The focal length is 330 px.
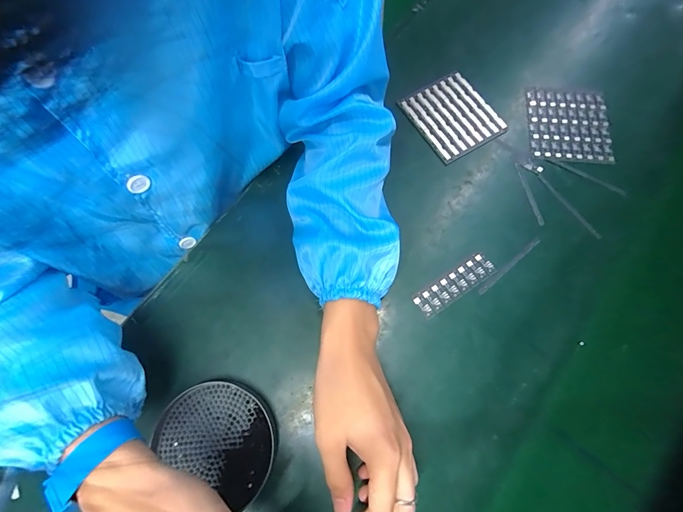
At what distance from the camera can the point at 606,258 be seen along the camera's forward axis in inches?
14.29

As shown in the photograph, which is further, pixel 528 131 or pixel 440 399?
pixel 528 131

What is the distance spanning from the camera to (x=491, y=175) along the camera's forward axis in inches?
15.71

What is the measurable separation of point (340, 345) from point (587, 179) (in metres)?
0.350

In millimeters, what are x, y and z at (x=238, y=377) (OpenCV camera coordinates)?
(-109, 128, 344)

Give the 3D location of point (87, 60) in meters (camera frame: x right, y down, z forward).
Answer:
(-0.166, -0.127, 0.207)

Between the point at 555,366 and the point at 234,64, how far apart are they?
418 millimetres

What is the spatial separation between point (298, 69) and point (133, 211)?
0.215 m

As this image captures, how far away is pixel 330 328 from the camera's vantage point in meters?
0.285

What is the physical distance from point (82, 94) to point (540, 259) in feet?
1.454

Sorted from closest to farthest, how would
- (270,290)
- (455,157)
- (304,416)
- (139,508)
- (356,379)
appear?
(139,508) < (356,379) < (304,416) < (270,290) < (455,157)

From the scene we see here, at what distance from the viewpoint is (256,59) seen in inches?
10.70

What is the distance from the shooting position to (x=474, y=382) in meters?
0.334

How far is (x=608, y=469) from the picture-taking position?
0.309 meters

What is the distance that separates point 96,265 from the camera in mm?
337

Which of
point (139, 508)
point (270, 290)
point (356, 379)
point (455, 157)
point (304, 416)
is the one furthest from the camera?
point (455, 157)

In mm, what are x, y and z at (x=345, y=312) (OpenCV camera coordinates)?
(3, 49, 286)

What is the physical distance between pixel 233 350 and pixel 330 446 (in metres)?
0.149

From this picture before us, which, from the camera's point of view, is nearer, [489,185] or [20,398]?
[20,398]

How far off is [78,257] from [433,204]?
0.381 metres

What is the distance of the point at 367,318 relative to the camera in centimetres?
29.5

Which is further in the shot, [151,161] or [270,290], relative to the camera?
[270,290]

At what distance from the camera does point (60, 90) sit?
20.9 cm
